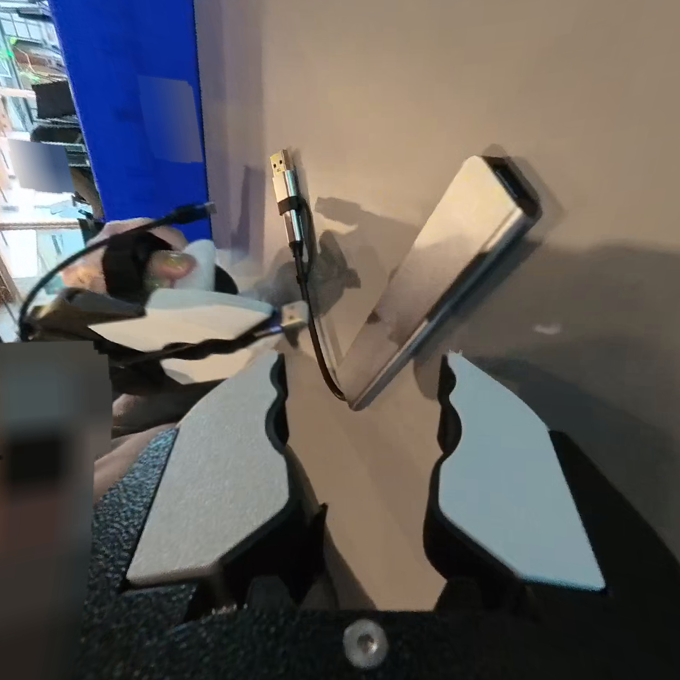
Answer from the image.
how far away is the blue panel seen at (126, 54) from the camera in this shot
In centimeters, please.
35.2

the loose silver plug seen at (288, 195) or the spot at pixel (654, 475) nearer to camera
spot at pixel (654, 475)

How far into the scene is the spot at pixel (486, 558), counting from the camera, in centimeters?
5.9

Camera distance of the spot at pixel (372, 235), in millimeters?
183

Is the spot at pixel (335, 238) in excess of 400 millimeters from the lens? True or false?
false

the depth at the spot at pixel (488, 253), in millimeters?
116

